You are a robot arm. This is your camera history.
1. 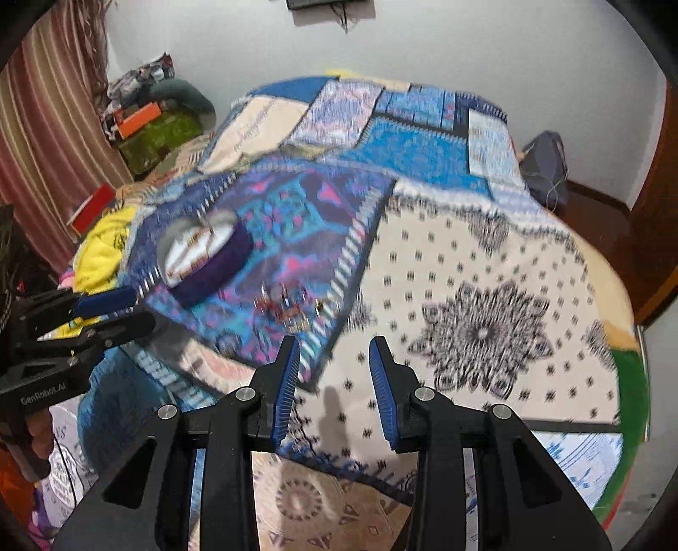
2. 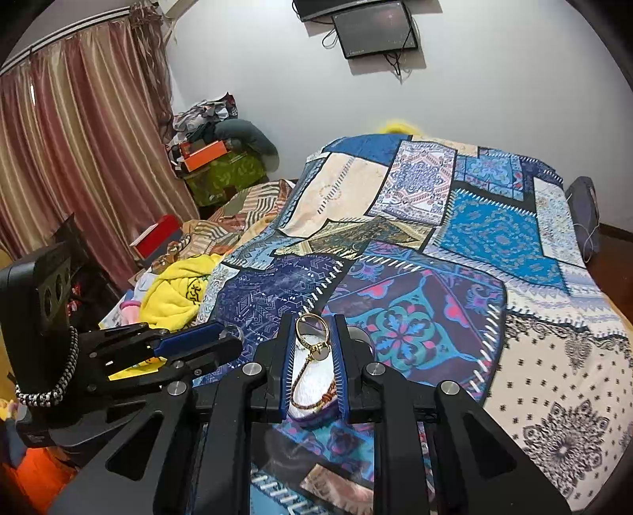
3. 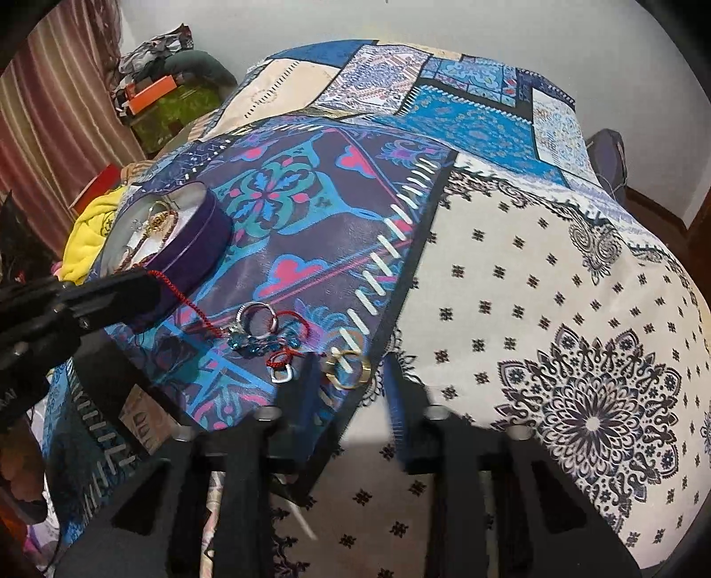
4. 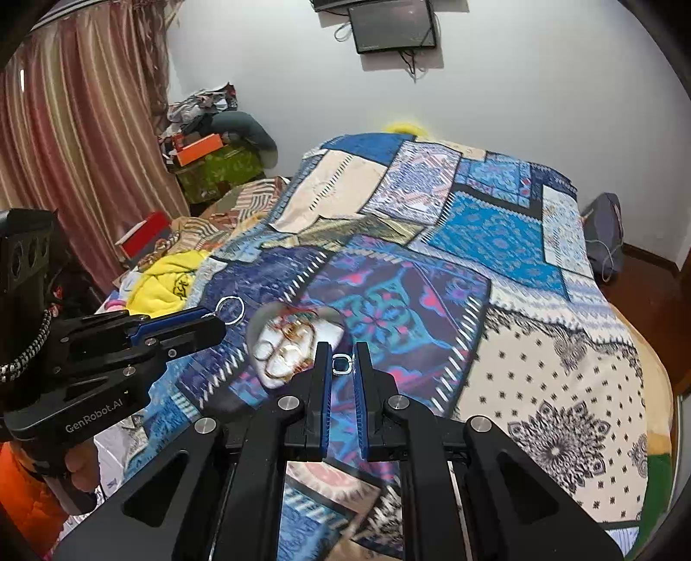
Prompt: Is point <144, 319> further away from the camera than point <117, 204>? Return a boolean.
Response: False

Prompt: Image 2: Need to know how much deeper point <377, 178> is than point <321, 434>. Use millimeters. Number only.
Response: 404

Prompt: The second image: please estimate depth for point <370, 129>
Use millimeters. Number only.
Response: 1246

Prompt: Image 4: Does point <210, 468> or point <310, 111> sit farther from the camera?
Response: point <310, 111>

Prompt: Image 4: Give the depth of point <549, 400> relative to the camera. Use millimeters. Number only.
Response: 173

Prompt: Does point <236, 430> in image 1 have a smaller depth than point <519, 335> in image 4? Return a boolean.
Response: True

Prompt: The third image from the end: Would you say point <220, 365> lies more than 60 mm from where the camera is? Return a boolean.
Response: True

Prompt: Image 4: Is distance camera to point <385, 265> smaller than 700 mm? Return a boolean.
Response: True

